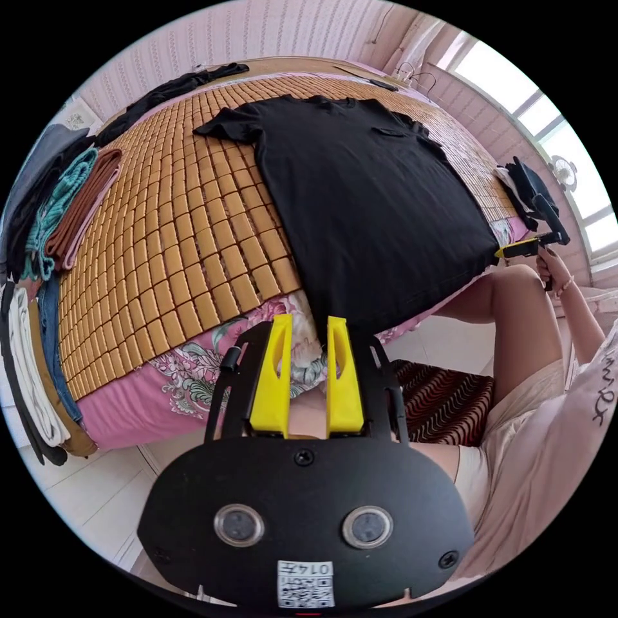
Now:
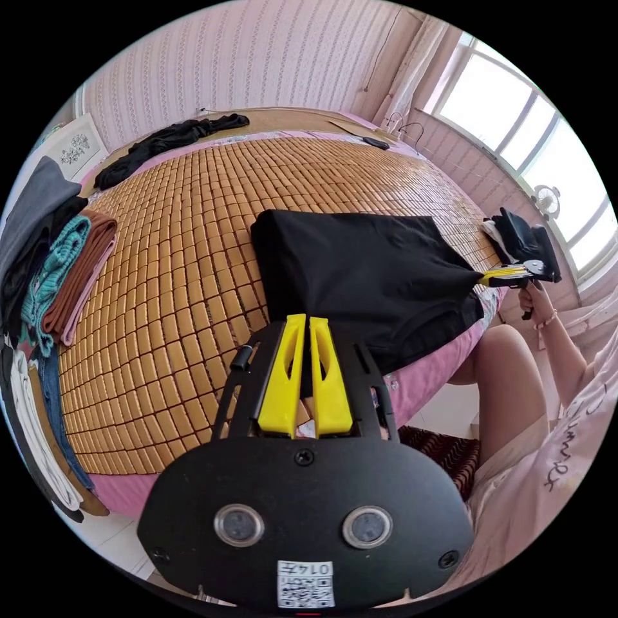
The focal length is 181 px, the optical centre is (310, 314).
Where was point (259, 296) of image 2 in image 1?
[253, 181]
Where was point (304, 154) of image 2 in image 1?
[305, 87]
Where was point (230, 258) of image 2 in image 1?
[228, 157]
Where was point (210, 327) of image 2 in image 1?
[203, 209]
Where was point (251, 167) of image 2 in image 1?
[251, 98]
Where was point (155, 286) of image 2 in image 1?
[154, 189]
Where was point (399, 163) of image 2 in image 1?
[408, 105]
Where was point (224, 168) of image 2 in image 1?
[225, 101]
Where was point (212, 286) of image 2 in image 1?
[209, 178]
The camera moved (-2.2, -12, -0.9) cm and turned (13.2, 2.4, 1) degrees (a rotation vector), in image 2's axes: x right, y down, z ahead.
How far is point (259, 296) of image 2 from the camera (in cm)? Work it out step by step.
Match in image 1: (253, 181)
Lens distortion: too large to triangulate
Estimated depth ≈ 27.6 cm
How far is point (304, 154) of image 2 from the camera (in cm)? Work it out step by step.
Match in image 1: (305, 87)
Lens distortion: too large to triangulate
Estimated depth ≈ 51.0 cm
